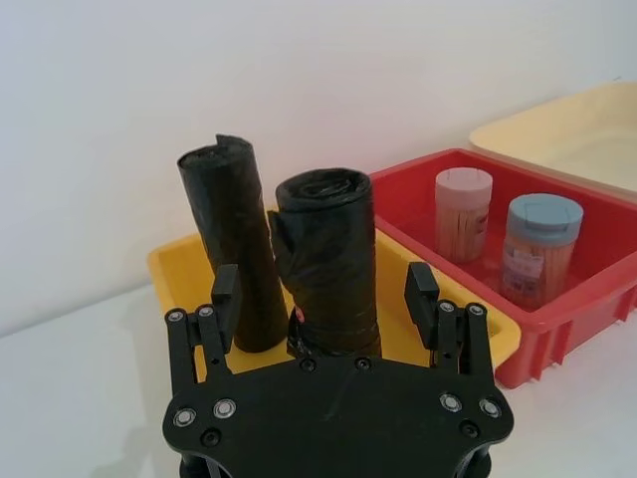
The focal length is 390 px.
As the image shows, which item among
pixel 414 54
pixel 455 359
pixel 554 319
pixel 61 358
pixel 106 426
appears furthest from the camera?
pixel 414 54

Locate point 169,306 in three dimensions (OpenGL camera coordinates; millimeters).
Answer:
(-104, -44, -273)

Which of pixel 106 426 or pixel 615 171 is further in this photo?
pixel 615 171

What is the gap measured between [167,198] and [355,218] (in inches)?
11.41

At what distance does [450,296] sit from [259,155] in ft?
0.880

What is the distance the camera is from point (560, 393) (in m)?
0.257

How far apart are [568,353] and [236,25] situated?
0.395 metres

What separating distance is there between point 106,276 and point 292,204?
321mm

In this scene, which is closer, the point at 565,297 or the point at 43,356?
the point at 565,297

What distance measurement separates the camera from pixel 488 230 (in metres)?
0.421

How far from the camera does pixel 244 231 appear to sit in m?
0.253

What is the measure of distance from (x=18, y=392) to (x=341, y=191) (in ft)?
1.072

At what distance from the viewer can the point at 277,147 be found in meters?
0.437

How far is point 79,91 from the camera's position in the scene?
0.334 m

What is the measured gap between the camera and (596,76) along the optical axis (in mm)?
653

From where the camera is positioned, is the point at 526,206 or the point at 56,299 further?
the point at 56,299

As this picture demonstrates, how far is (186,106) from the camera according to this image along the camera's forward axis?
37.8cm

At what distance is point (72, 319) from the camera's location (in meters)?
0.392

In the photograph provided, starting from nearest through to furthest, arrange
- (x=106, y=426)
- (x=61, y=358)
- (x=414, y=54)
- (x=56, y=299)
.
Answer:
(x=106, y=426), (x=61, y=358), (x=56, y=299), (x=414, y=54)

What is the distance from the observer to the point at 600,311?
0.270 meters

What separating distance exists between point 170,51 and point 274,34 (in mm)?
102

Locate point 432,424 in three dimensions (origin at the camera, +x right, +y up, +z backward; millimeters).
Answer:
(29, -46, -100)

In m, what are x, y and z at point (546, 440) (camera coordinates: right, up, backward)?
(0.136, -0.118, -0.233)
